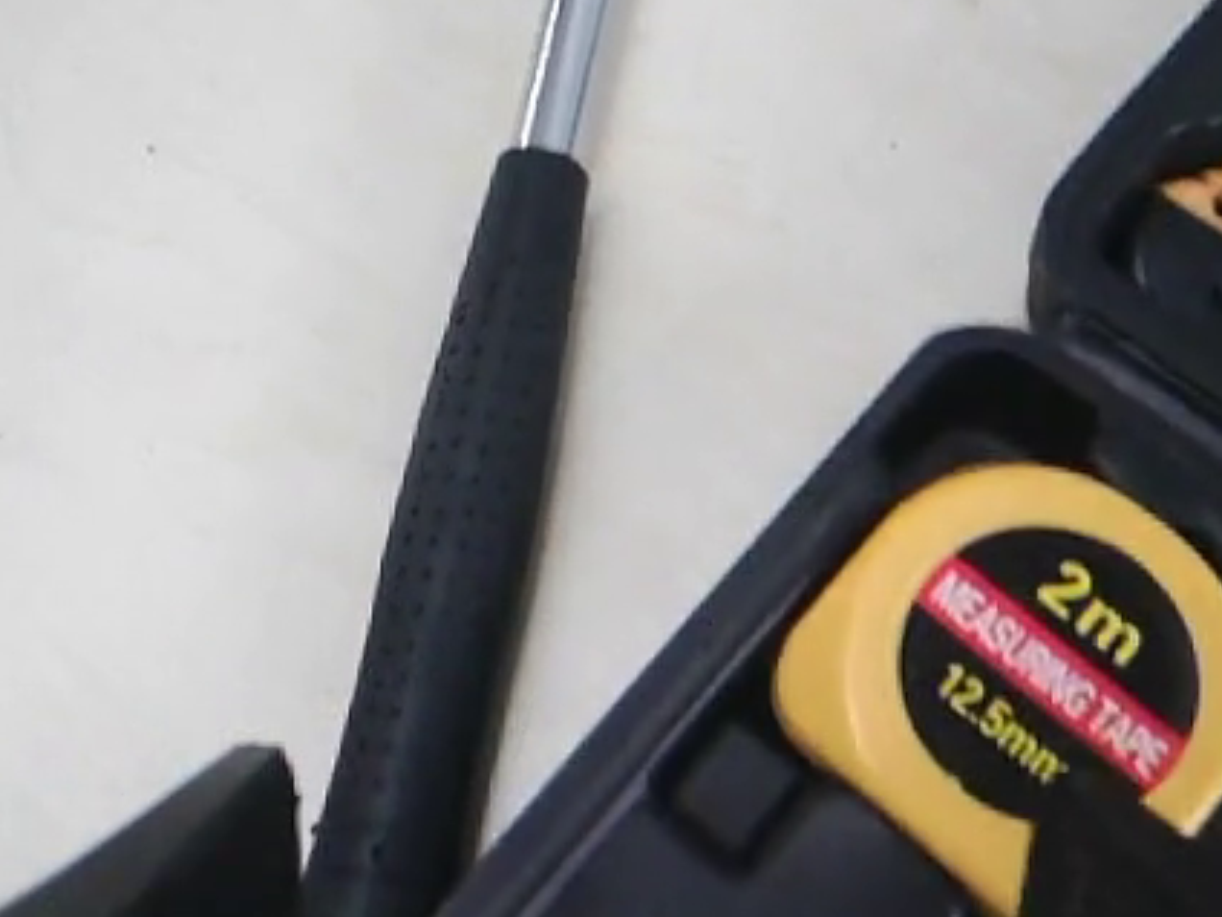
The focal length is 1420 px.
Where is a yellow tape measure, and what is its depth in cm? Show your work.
Pixel: (1018, 656)
Endpoints: (872, 540), (1199, 827)
Size in the image = √((1199 − 872)² + (827 − 540)²) = 435 px
Real size ≈ 5.6 cm
Distance from the camera = focal length × real size / size in the image = 1420 × 5.6 / 435 = 18.3 cm
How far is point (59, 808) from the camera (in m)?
0.23
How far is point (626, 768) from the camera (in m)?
0.20
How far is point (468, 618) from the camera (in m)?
0.22
